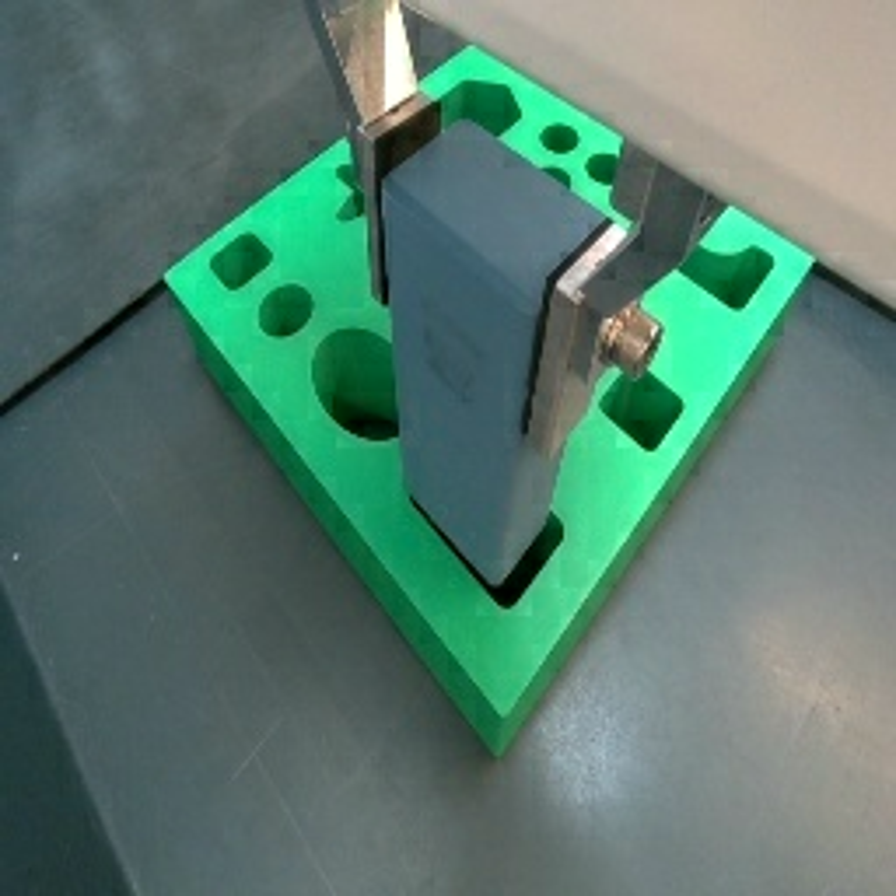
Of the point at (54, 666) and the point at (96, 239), the point at (54, 666) is lower.
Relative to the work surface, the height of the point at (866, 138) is 0.20 m.
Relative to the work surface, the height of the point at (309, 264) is 0.05 m.
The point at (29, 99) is 0.08 m above the work surface.
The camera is 0.23 m above the work surface.
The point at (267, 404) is 0.05 m above the work surface.
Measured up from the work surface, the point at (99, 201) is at 0.04 m.
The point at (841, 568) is 0.00 m above the work surface.
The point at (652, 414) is 0.03 m above the work surface.
